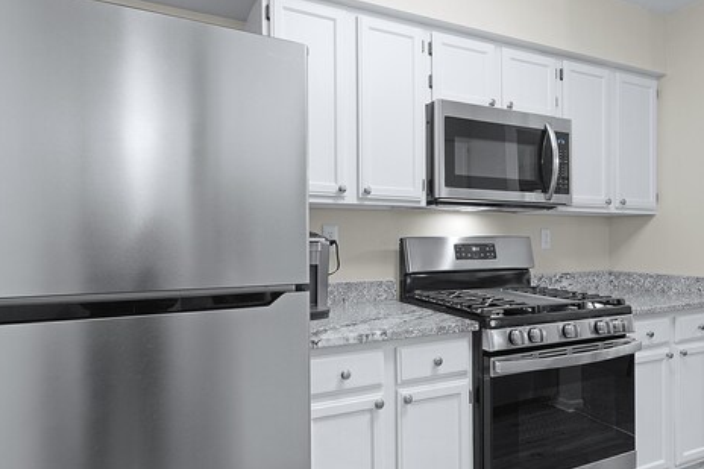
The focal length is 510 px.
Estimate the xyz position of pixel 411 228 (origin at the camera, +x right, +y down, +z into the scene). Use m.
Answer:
(0.30, -0.03, 2.55)

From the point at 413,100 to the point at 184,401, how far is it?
1556 mm

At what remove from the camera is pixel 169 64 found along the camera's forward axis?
1.17m

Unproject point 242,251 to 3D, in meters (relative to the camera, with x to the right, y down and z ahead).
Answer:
(-0.26, 0.04, 1.24)

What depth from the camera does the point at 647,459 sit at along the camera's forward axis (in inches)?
89.5

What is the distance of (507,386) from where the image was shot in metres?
1.85

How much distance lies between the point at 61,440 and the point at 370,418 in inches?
37.0

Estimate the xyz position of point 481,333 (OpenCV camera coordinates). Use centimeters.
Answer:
(48, 36, 185)

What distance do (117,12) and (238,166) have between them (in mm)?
402

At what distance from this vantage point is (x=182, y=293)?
3.86ft

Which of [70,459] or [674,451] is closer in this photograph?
[70,459]

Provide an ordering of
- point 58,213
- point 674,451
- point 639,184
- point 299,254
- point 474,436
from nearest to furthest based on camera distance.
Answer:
point 58,213, point 299,254, point 474,436, point 674,451, point 639,184

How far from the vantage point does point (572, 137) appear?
8.41 feet

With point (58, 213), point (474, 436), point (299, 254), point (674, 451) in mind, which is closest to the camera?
point (58, 213)

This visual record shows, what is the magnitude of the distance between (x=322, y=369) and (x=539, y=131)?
1547 mm

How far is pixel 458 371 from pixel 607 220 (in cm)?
191

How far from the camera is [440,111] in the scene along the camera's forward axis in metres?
2.17

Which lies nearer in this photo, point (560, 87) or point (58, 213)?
point (58, 213)

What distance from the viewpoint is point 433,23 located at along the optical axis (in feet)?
7.39

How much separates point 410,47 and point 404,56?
0.05 metres

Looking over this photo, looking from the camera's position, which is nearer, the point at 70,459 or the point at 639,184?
the point at 70,459

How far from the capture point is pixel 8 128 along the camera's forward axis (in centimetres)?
104

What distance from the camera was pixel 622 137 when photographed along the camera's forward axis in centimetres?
276
